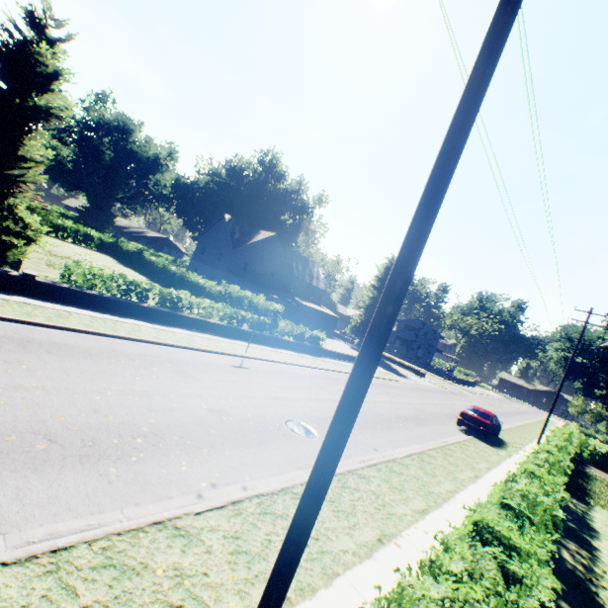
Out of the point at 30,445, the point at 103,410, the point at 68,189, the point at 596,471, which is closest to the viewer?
the point at 30,445

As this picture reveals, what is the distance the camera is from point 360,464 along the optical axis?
9.34m

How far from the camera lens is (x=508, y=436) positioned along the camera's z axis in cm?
2410

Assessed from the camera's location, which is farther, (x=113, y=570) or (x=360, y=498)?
(x=360, y=498)

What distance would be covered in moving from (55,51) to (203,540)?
16.0m

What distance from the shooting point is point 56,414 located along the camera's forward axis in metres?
6.36

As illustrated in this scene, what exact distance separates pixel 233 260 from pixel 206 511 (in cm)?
3838

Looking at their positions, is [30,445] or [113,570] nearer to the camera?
[113,570]

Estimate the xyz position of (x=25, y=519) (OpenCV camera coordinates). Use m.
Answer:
(-3.62, 2.79, 4.12)

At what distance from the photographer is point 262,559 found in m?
4.81

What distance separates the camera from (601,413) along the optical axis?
214 ft

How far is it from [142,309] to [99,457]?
11358mm

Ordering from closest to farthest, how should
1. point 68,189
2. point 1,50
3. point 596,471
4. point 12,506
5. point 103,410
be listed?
point 12,506, point 103,410, point 1,50, point 596,471, point 68,189

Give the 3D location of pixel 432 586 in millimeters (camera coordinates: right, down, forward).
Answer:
(1326, 2916, 3293)

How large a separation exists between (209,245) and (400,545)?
146 feet

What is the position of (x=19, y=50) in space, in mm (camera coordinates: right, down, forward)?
(-10276, -9140, 11317)

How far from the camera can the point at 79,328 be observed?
1119 centimetres

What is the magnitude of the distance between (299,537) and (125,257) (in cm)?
4711

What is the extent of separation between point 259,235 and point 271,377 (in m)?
32.9

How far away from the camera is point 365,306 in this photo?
167 feet

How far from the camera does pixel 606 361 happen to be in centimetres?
3684

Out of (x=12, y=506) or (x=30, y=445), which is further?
(x=30, y=445)

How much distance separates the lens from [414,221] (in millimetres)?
2982
